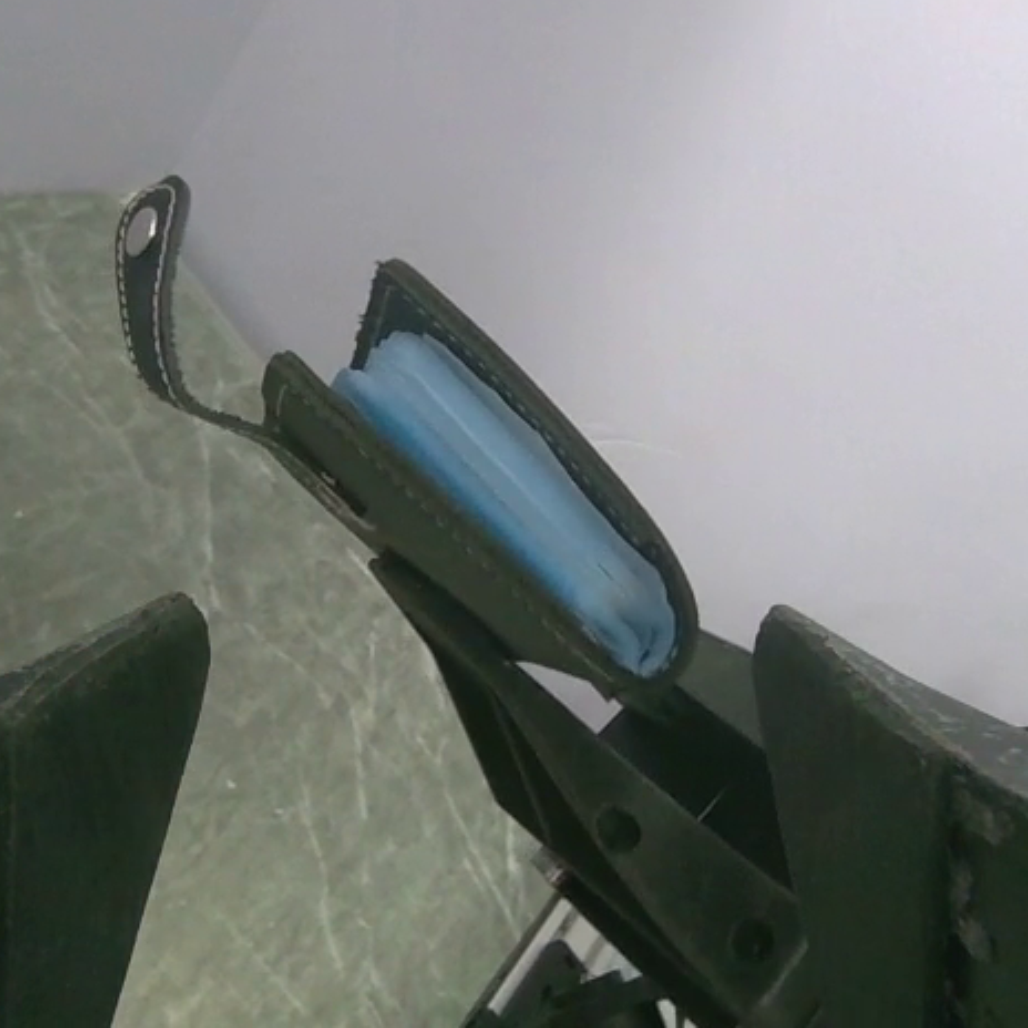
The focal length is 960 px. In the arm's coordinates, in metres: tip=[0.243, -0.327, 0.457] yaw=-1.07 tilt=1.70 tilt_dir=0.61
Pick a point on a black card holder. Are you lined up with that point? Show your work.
Black card holder: pixel (351, 468)
Going straight down, the gripper lands: left of the picture
Gap right in the picture: about -0.027 m, ignoring height (the point only appears right of the landing spot because of the viewpoint)
Gap up in the picture: about 0.014 m
Picture right, in the arm's axes = (cos(yaw), sin(yaw)) = (cos(-1.07), sin(-1.07)) = (0.480, -0.877)
Picture up, in the arm's axes = (-sin(yaw), cos(yaw)) = (0.877, 0.480)
Move = gap right * picture right + gap up * picture up = -0.027 * (0.480, -0.877) + 0.014 * (0.877, 0.480) = (-0.001, 0.030) m
Target = tip + move = (0.243, -0.327) + (-0.001, 0.030) = (0.242, -0.297) m
Distance to move = sqrt((-0.001)^2 + 0.030^2) = 0.030 m
Lined up (within 0.02 m)? 0.030 >= 0.02, so no
